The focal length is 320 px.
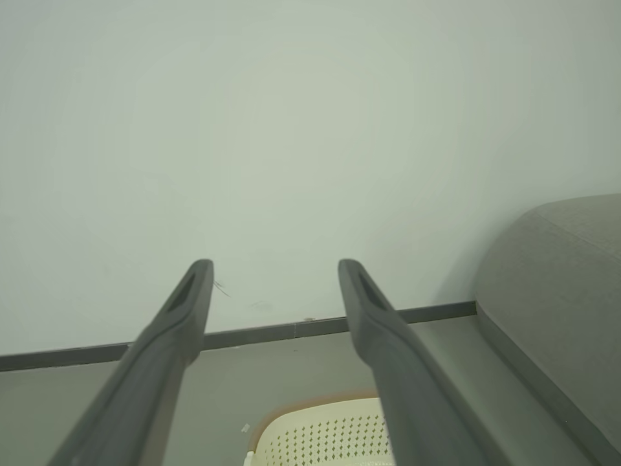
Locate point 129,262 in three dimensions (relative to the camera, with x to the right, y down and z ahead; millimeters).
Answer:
(-328, 54, 549)

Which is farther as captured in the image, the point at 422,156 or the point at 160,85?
the point at 422,156

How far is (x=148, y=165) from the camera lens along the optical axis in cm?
46.3

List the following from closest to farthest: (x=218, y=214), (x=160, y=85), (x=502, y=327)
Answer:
(x=160, y=85)
(x=218, y=214)
(x=502, y=327)

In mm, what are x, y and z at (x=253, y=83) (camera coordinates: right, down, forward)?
(-78, -208, 431)

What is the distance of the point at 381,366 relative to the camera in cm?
8.3

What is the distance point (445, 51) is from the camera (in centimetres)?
46.1

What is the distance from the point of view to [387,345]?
8.3 centimetres

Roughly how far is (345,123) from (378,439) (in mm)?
485

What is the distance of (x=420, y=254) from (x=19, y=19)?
741 mm

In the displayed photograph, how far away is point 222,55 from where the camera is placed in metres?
0.403

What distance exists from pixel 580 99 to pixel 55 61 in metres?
0.808

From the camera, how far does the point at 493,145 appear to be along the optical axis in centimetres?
56.8

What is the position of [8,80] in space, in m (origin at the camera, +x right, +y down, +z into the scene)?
(-0.394, -0.200, 0.362)

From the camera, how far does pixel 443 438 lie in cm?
6.1

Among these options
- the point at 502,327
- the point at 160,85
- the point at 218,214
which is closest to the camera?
the point at 160,85

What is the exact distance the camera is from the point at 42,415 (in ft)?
1.622

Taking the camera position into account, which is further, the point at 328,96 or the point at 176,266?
the point at 176,266

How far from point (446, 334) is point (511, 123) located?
453 millimetres

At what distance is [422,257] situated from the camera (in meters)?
0.689

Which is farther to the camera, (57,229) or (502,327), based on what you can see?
(502,327)

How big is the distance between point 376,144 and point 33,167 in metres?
0.529

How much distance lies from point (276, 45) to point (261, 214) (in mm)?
262
